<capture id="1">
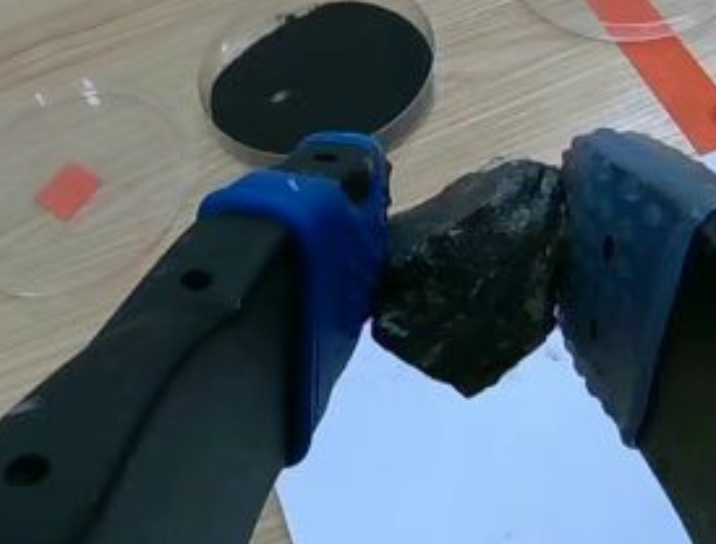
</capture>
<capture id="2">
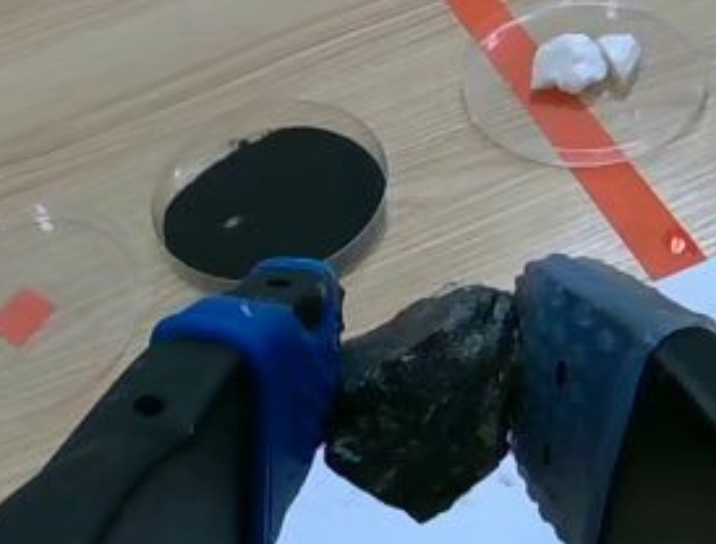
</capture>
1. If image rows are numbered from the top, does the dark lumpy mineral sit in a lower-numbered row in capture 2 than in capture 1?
No.
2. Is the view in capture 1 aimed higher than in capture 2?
No.
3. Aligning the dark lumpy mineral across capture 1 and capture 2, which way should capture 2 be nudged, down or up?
Up.
